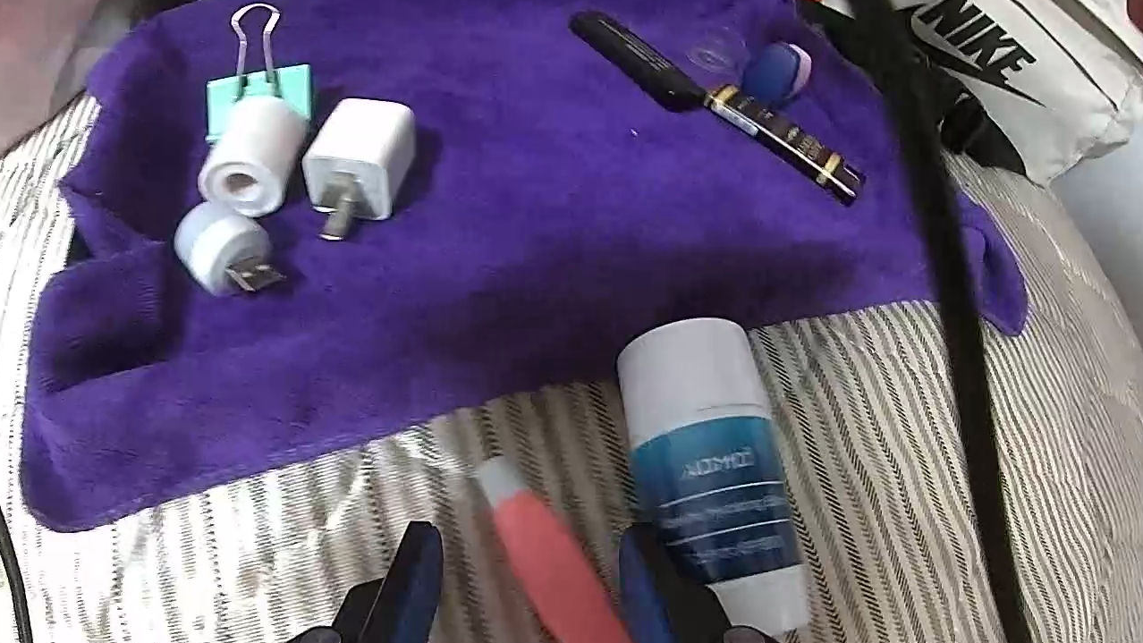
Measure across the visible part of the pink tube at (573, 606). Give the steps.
Physical size ≈ 1.7 cm
Endpoints: (543, 625), (607, 587)
Size in the image = √((607 − 543)² + (625 − 587)²) = 74 px
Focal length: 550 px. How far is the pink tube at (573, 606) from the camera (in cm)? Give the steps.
Depth = focal length × physical size / size in the image = 550 × 1.7 / 74 = 12.6 cm
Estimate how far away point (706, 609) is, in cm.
8.8
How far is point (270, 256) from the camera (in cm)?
15.3
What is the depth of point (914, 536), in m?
0.146
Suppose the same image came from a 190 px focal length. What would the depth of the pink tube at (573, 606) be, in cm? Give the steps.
Depth = focal length × physical size / size in the image = 190 × 1.7 / 74 = 4.4 cm
